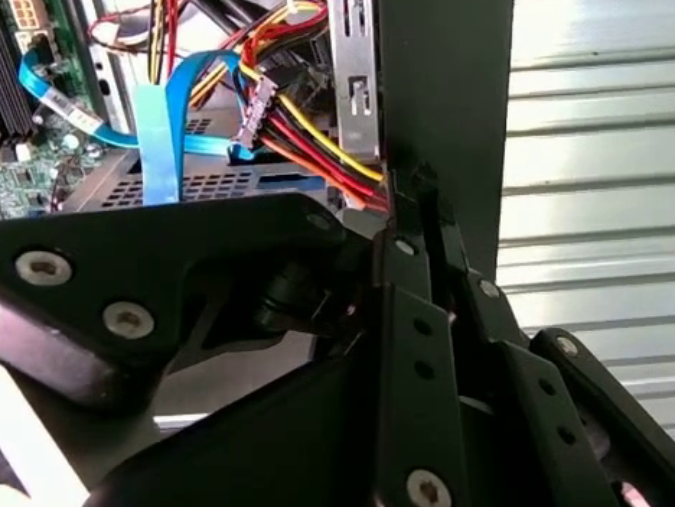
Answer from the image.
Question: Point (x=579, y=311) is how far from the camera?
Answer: approx. 417 millimetres

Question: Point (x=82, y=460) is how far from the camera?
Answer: approx. 66 millimetres

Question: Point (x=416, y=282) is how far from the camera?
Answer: approx. 112 millimetres

